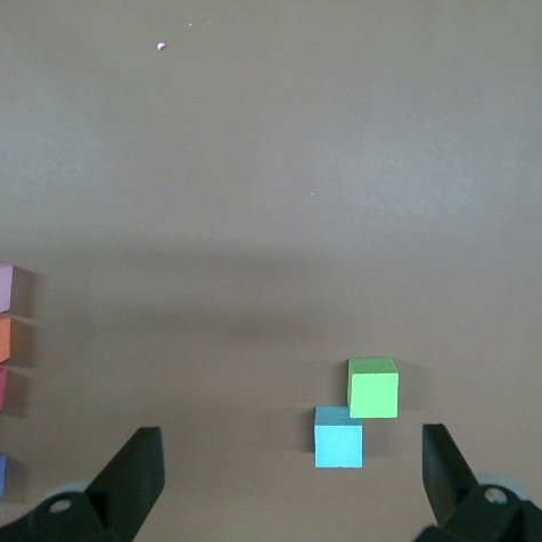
How far into the scene is the green cube at (374,387), counting from the camera? I need it in centimeters. A rough figure will do. Tell me briefly.
=> The green cube at (374,387) is at a depth of 55 cm.
Set the gripper width for the green cube at (374,387): how wide is it? I need it in centimeters. A rough figure will do. Tell me briefly.
=> The green cube at (374,387) is approximately 6 cm in width.
distance camera the light blue cube at (338,438)
I need it in centimeters. A rough figure will do. Tell me briefly.
=> Measured from the camera, the light blue cube at (338,438) is 57 cm away.
